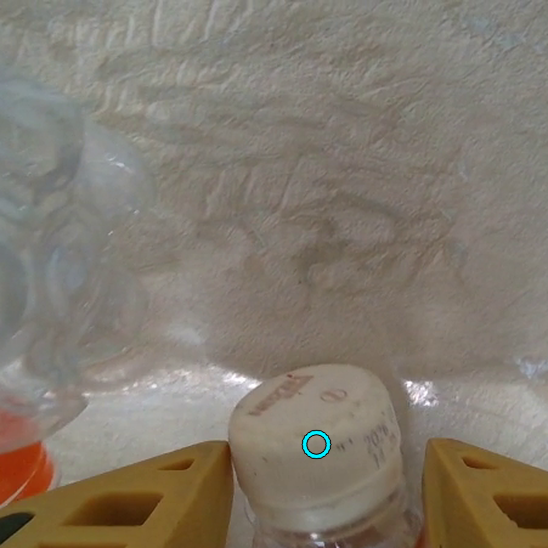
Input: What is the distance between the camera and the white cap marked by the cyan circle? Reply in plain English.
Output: The range from the camera to the white cap marked by the cyan circle is 3.2 in.
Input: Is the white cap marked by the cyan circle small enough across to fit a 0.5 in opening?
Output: no
